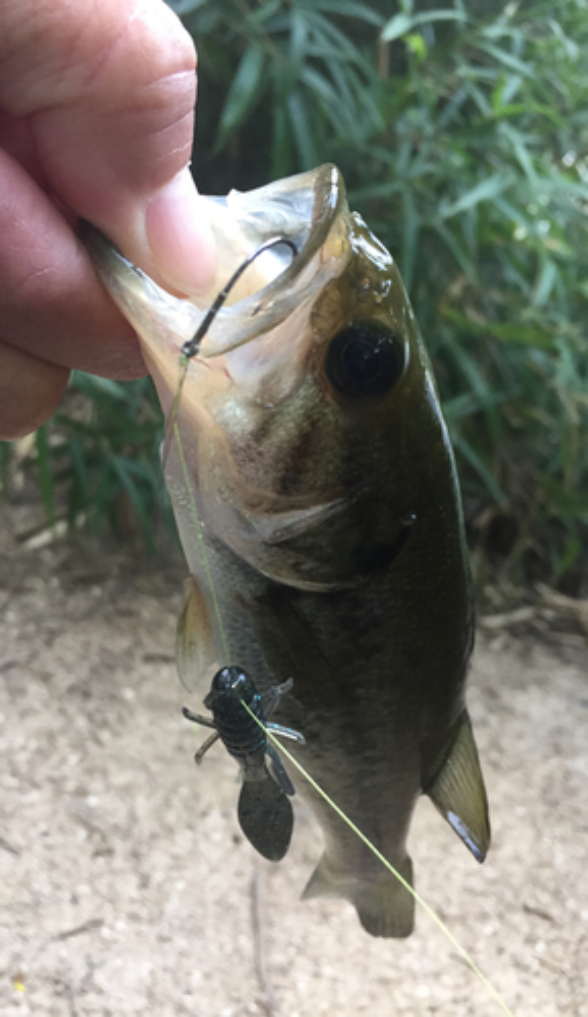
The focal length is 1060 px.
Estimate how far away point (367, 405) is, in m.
0.21
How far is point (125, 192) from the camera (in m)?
0.22
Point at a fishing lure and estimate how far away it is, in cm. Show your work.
Location: (253, 755)
Edge pixels: (228, 668), (279, 859)
Size in the image = sqrt((279 - 228)^2 + (859 - 668)^2) = 198 px
Actual size ≈ 3.6 cm
Distance = focal length * actual size / size in the image = 1060 * 3.6 / 198 = 19.3 cm
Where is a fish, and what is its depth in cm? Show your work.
Location: (324, 519)
Edge pixels: (245, 196), (409, 928)
Size in the image = sqrt((409 - 245)^2 + (928 - 196)^2) = 750 px
Actual size ≈ 15.2 cm
Distance = focal length * actual size / size in the image = 1060 * 15.2 / 750 = 21.5 cm
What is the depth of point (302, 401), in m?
0.20
